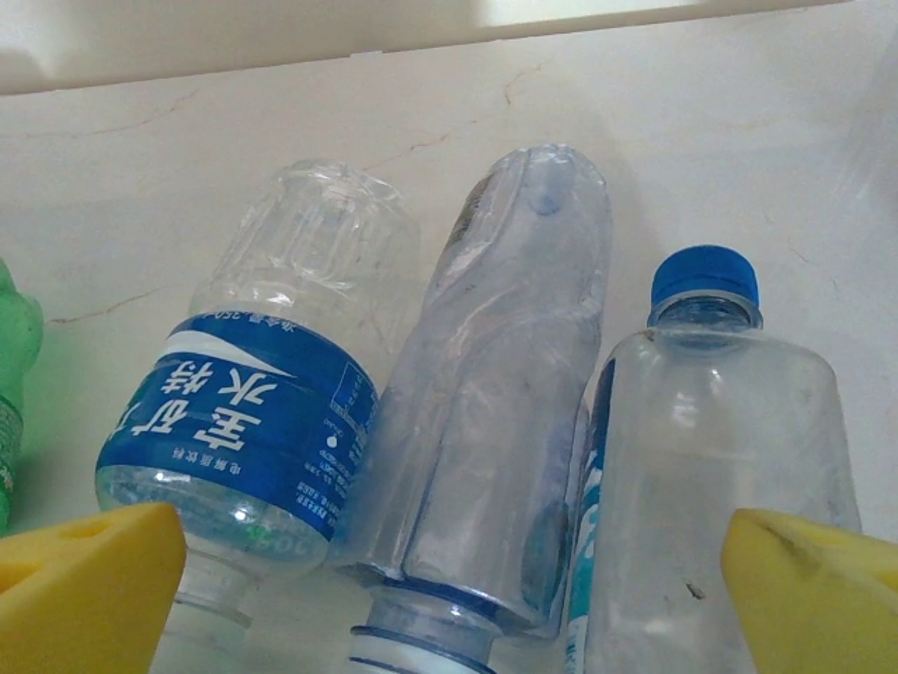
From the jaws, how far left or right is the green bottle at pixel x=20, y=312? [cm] 16.1 centimeters left.
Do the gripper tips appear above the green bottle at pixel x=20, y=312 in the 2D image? No.
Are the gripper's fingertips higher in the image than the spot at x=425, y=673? Yes.
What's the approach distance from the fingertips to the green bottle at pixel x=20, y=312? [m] 0.115 meters.
